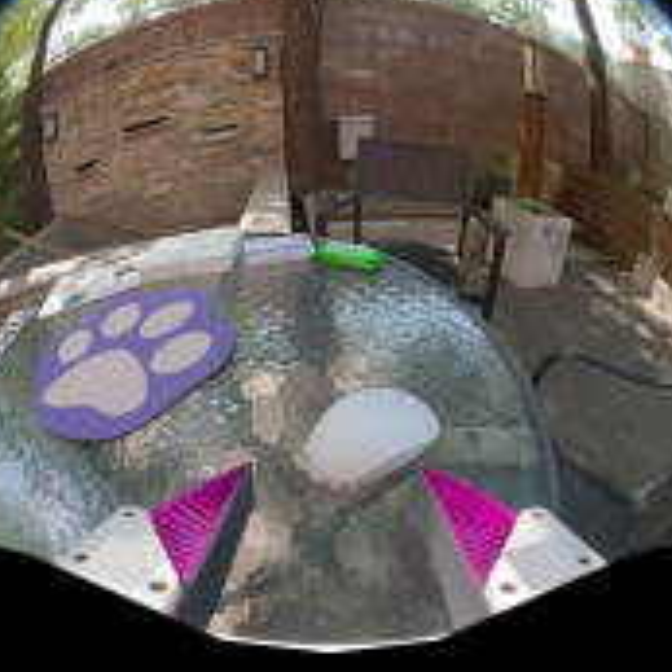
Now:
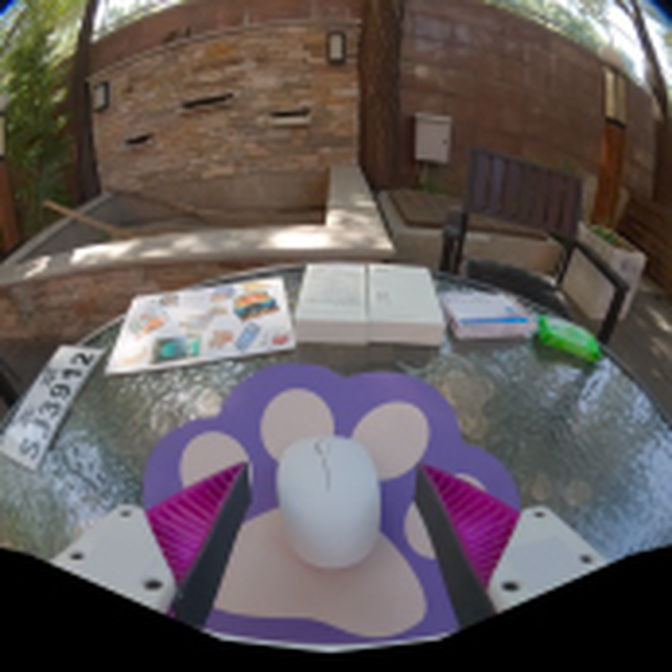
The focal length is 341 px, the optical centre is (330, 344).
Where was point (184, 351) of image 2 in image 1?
[79, 299]
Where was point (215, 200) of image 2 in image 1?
[156, 217]
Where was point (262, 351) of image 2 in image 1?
[119, 290]
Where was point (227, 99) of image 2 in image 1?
[162, 121]
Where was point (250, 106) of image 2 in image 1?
[183, 126]
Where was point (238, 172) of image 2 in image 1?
[175, 189]
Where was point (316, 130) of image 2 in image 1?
[244, 142]
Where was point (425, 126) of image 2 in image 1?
[347, 126]
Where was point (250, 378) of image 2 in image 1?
[106, 304]
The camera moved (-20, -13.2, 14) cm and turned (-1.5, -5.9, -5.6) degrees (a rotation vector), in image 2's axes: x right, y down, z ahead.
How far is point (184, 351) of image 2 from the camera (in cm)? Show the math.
In image 1: (79, 299)
Lens distortion: too large to triangulate
Depth ≈ 33.7 cm
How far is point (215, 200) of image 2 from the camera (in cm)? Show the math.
In image 1: (156, 217)
Lens distortion: too large to triangulate
Depth ≈ 283.6 cm
